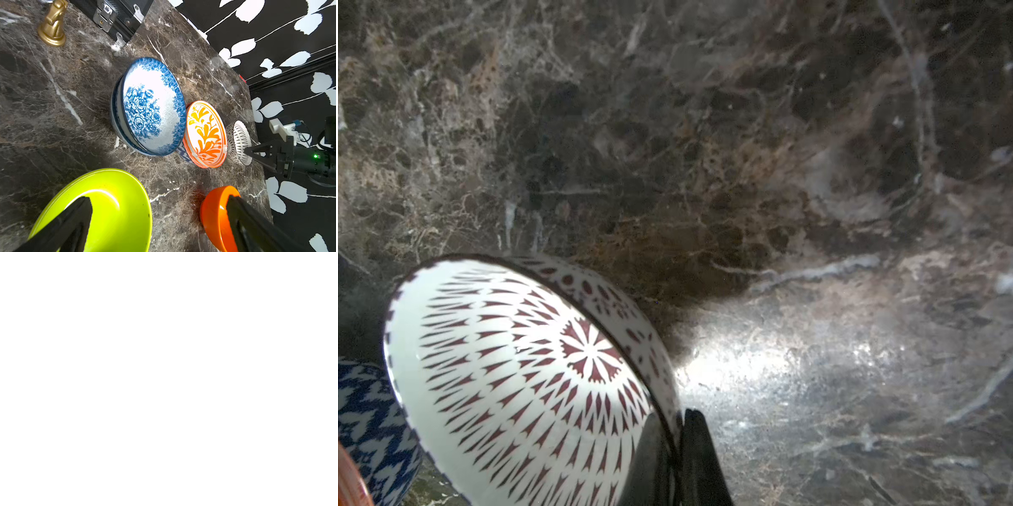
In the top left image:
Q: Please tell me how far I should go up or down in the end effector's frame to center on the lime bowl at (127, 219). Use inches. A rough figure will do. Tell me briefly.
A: Go 4 in down.
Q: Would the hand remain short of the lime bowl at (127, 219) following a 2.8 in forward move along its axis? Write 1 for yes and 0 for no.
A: 0
